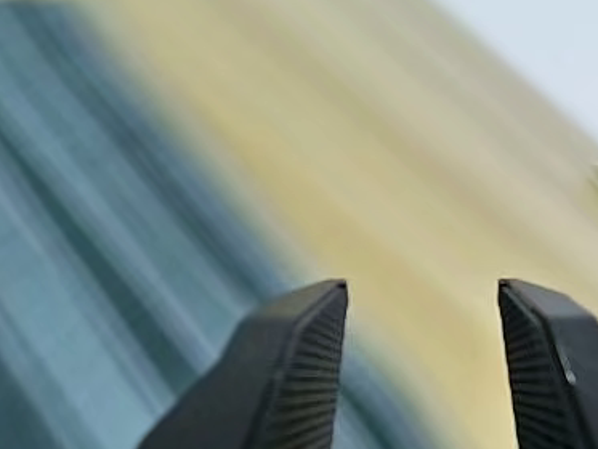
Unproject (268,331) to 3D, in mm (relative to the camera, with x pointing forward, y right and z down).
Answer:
(73, -4, 16)

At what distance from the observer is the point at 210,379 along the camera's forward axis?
0.066 metres

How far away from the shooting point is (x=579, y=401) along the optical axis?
55 mm

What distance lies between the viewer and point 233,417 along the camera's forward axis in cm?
5.9

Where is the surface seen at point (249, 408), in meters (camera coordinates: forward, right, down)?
(0.060, -0.006, 0.022)

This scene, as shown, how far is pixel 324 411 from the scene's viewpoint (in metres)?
0.080

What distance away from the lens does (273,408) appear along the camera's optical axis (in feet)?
0.198

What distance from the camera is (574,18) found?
49.5 centimetres

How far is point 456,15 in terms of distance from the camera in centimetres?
55.8

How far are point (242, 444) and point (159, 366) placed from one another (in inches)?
4.41

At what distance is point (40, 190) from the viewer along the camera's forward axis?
190mm

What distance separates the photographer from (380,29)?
47.5 cm

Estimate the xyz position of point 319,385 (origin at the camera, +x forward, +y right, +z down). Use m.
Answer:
(0.077, 0.003, 0.026)
